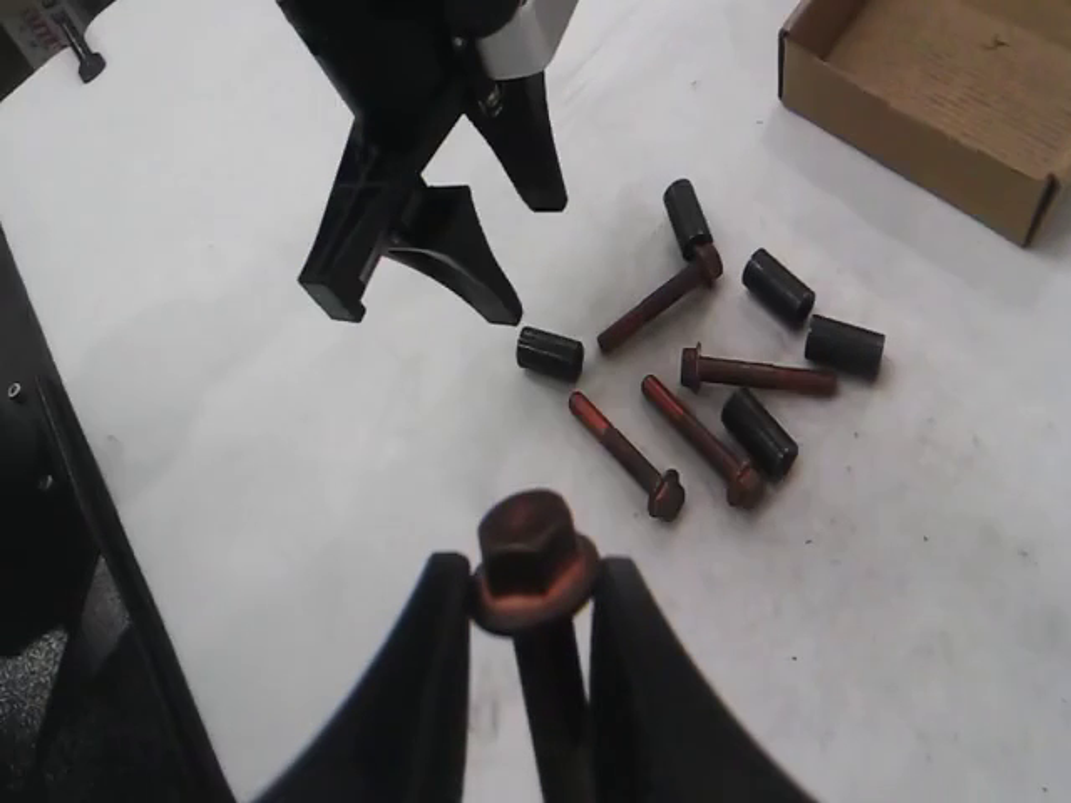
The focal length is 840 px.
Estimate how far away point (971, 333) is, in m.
0.38
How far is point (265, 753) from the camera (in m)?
0.36
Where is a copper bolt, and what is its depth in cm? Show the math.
Pixel: (700, 368)
Opposite edges: (681, 367), (835, 373)
Apparent size = √((835 − 681)² + (373 − 367)²) = 154 px
True size ≈ 6.7 cm
Distance = focal length × true size ÷ apparent size = 840 × 6.7 ÷ 154 = 36.5 cm
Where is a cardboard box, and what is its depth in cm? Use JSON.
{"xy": [949, 91], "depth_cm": 44.5}
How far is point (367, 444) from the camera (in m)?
0.43
